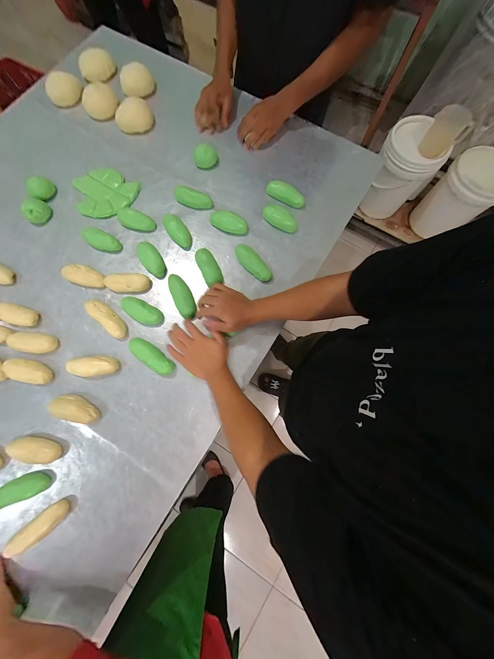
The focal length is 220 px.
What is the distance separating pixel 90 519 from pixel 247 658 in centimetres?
139.8

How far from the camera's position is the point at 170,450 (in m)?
0.474

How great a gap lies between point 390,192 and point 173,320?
4.596 ft

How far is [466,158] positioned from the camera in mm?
1047

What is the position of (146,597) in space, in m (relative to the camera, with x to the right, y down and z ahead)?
(-0.240, 0.638, 0.515)

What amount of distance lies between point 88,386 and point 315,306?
531 mm

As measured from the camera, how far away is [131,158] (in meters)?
0.644

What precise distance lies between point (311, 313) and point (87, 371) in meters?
0.503

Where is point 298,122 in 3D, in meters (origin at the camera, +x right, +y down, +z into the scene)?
(0.159, -0.636, 0.664)

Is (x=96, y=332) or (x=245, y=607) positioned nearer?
(x=96, y=332)

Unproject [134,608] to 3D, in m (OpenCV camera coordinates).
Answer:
(-0.256, 0.636, 0.493)

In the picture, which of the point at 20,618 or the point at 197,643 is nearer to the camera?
the point at 20,618

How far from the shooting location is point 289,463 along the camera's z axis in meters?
0.302

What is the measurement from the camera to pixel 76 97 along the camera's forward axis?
0.677 meters

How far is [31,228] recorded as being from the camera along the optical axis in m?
0.591

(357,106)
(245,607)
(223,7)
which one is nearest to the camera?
(223,7)

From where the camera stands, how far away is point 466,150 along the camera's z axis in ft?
3.507

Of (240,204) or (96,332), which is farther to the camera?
(240,204)

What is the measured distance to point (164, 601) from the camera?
517mm

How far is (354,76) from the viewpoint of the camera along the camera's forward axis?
4.811 feet

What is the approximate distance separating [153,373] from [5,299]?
1.413 feet

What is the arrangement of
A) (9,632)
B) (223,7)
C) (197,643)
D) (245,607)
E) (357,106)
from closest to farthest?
(9,632), (197,643), (223,7), (245,607), (357,106)

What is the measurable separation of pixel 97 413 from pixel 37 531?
8.86 inches
